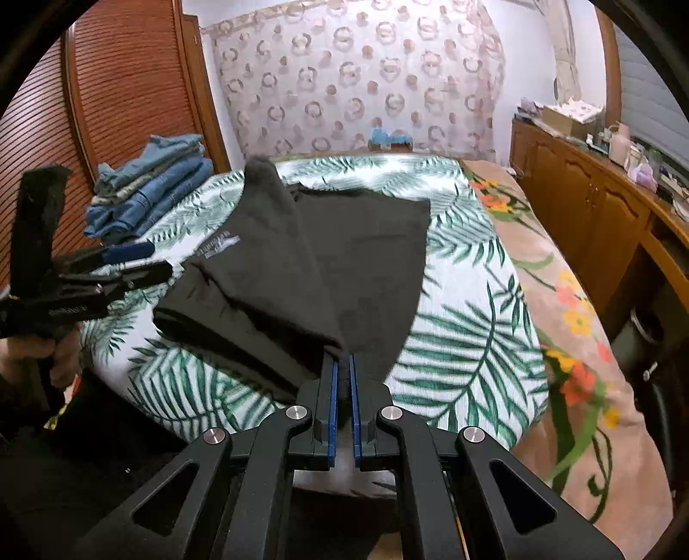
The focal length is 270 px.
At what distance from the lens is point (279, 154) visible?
203.4 centimetres

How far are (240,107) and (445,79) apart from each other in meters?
1.65

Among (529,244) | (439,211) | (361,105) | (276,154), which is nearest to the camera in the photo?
(439,211)

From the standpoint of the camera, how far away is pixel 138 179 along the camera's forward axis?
0.34m

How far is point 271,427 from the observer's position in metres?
0.07

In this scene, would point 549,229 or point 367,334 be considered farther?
point 549,229

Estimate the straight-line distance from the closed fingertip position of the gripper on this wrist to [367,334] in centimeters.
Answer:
5.4

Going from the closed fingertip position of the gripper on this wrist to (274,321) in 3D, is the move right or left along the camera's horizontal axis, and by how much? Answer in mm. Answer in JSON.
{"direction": "left", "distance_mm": 46}

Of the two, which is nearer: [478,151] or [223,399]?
[223,399]

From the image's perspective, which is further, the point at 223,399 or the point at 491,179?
the point at 491,179

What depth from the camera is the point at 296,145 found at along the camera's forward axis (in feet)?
6.42

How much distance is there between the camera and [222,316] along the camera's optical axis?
0.18 m

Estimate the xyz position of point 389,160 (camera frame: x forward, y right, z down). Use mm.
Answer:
(429, 83, -238)

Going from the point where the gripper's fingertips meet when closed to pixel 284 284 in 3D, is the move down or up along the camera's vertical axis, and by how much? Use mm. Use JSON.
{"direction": "up", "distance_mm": 44}

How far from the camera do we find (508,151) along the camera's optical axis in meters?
1.61

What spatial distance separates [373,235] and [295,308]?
4.77 inches

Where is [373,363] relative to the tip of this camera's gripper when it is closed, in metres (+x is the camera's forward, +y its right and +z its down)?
(0.036, 0.018, 0.007)

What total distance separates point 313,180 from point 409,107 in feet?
5.89

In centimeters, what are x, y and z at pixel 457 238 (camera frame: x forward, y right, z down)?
(24.7, 11.5, -5.6)

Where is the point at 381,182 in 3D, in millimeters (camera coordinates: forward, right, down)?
(354, 55, -158)

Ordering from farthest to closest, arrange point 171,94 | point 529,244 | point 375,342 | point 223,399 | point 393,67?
point 393,67 → point 171,94 → point 529,244 → point 375,342 → point 223,399

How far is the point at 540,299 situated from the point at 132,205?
2.767ft

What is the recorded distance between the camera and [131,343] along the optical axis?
0.17 meters

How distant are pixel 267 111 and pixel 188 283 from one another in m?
2.21

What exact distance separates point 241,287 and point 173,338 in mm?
70

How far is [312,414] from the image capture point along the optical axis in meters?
0.08

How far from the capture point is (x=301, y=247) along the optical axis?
0.769 feet
